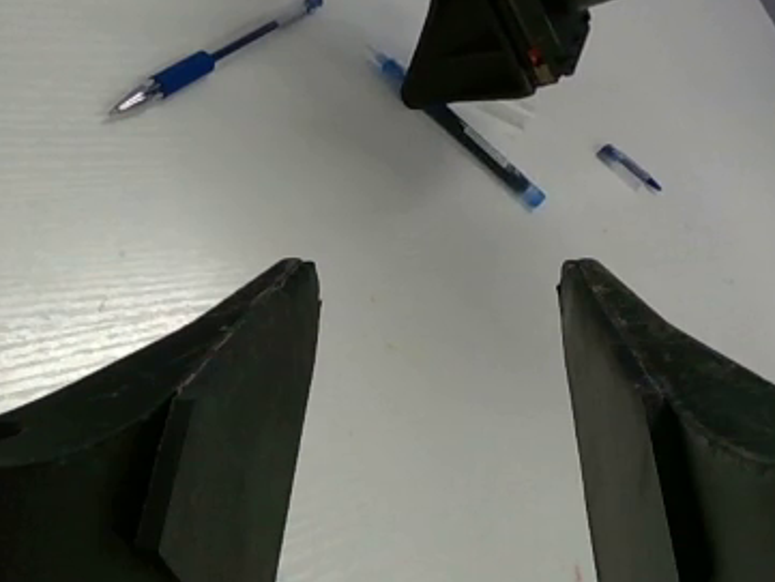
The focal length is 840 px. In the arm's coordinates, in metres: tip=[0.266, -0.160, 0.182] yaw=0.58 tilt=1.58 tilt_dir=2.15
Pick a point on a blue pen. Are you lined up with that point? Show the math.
Blue pen: pixel (198, 63)
Where the gripper would land if lowered straight down: (134, 526)
Gap right in the image ≈ -0.023 m (measured parallel to the ground, though from here the point appears right of the landing spot)
Gap up in the image ≈ 0.181 m
Image right, in the arm's axes = (cos(yaw), sin(yaw)) = (cos(0.58), sin(0.58)) = (0.836, 0.548)
Image up, in the arm's axes = (-sin(yaw), cos(yaw)) = (-0.548, 0.836)
Move = gap right * image right + gap up * image up = -0.023 * (0.836, 0.548) + 0.181 * (-0.548, 0.836) = (-0.118, 0.139) m
Target = tip + move = (0.266, -0.160) + (-0.118, 0.139) = (0.148, -0.021) m
Length of the move = sqrt((-0.118)^2 + 0.139^2) = 0.182 m
Lined up (within 0.02 m)? 0.182 >= 0.02, so no
